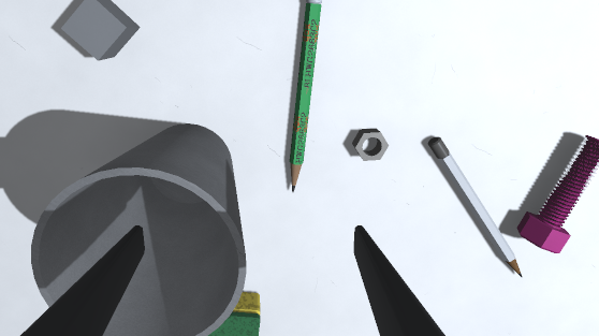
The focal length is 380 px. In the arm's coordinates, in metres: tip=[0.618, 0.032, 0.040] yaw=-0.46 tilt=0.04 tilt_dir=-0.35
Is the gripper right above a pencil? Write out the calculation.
Pencil: pixel (305, 76)
Going straight down, the gripper lands at: (252, 145)
Offset right in the image ≈ 0.035 m
Offset up in the image ≈ 0.047 m
Image right, in the arm's axes = (cos(yaw), sin(yaw)) = (cos(-0.46), sin(-0.46)) = (0.896, -0.444)
Image up, in the arm's axes = (-sin(yaw), cos(yaw)) = (0.444, 0.896)
Move = offset right · image right + offset up · image up = 0.035 · (0.896, -0.444) + 0.047 · (0.444, 0.896) = (0.052, 0.027) m
New position = tip + move = (0.618, 0.032) + (0.052, 0.027) = (0.670, 0.059) m
Length of the move = √(0.052² + 0.027²) = 0.059 m
Lined up (within 0.02 m)? 0.059 ≥ 0.02, so no
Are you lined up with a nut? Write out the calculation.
Nut: pixel (376, 150)
Going straight down, the gripper lands at: (252, 145)
Offset right in the image ≈ 0.084 m
Offset up in the image ≈ -0.004 m
Image right, in the arm's axes = (cos(yaw), sin(yaw)) = (cos(-0.46), sin(-0.46)) = (0.896, -0.444)
Image up, in the arm's axes = (-sin(yaw), cos(yaw)) = (0.444, 0.896)
Move = offset right · image right + offset up · image up = 0.084 · (0.896, -0.444) + (-0.004) · (0.444, 0.896) = (0.073, -0.041) m
New position = tip + move = (0.618, 0.032) + (0.073, -0.041) = (0.691, -0.009) m
Length of the move = √(0.073² + (-0.041)²) = 0.084 m
Lined up (within 0.02 m)? 0.084 ≥ 0.02, so no
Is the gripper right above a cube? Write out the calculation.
Cube: pixel (100, 27)
Going straight down, the gripper lands at: (252, 145)
Offset right in the image ≈ -0.082 m
Offset up in the image ≈ 0.079 m
Image right, in the arm's axes = (cos(yaw), sin(yaw)) = (cos(-0.46), sin(-0.46)) = (0.896, -0.444)
Image up, in the arm's axes = (-sin(yaw), cos(yaw)) = (0.444, 0.896)
Move = offset right · image right + offset up · image up = -0.082 · (0.896, -0.444) + 0.079 · (0.444, 0.896) = (-0.038, 0.107) m
New position = tip + move = (0.618, 0.032) + (-0.038, 0.107) = (0.580, 0.139) m
Length of the move = √((-0.038)² + 0.107²) = 0.114 m
Lined up (within 0.02 m)? 0.114 ≥ 0.02, so no
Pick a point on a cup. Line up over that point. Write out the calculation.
Cup: pixel (177, 238)
Going straight down, the gripper lands at: (252, 145)
Offset right in the image ≈ -0.045 m
Offset up in the image ≈ -0.045 m
Image right, in the arm's axes = (cos(yaw), sin(yaw)) = (cos(-0.46), sin(-0.46)) = (0.896, -0.444)
Image up, in the arm's axes = (-sin(yaw), cos(yaw)) = (0.444, 0.896)
Move = offset right · image right + offset up · image up = -0.045 · (0.896, -0.444) + (-0.045) · (0.444, 0.896) = (-0.060, -0.020) m
New position = tip + move = (0.618, 0.032) + (-0.060, -0.020) = (0.558, 0.012) m
Length of the move = √((-0.060)² + (-0.020)²) = 0.063 m
Lined up before moving (within 0.02 m)? 0.063 ≥ 0.02, so no
